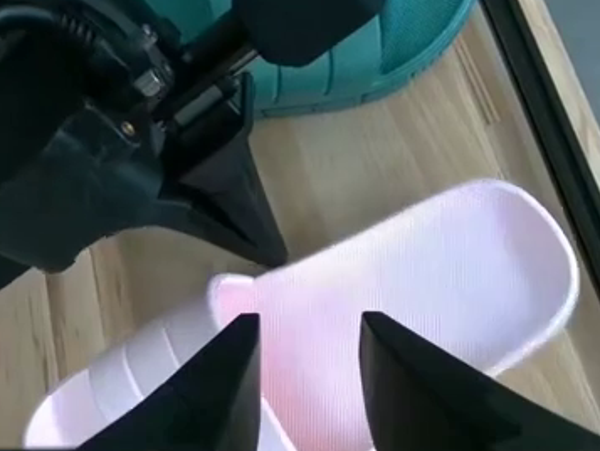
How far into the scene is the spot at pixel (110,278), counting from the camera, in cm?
45.1 centimetres
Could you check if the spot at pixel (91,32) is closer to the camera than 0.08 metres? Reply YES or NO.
NO
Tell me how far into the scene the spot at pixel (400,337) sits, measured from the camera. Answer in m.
0.093 metres
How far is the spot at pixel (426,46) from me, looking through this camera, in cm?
26.3 centimetres
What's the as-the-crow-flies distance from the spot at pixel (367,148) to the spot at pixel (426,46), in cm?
5.9 centimetres
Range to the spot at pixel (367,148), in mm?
296 millimetres
